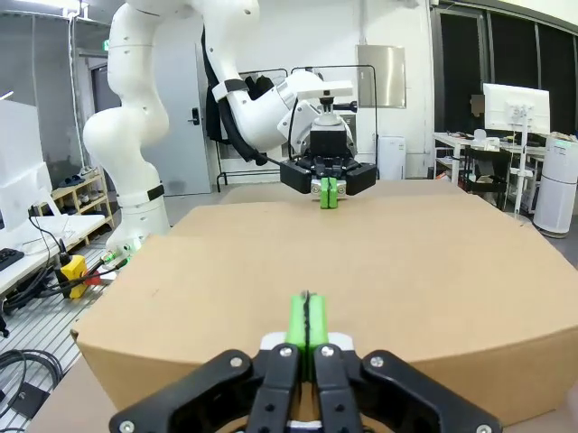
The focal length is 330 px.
Judging by depth only, is the point at 507,244 nearer to the viewer than the point at 519,175?

yep

Let me know the depth of the point at 183,79. Round it.

11 ft

How far is the point at 519,175 located from the point at 401,125? Round it.

6 ft

am i right that the point at 559,240 is further from camera than the point at 222,328

yep

What is the depth value of the point at 401,125? Round it.

12 ft

Is the point at 563,247 in excess of 10 ft from the lens?

nope

How far are the point at 563,247 and the point at 183,79 from each other? Round it.

14 ft

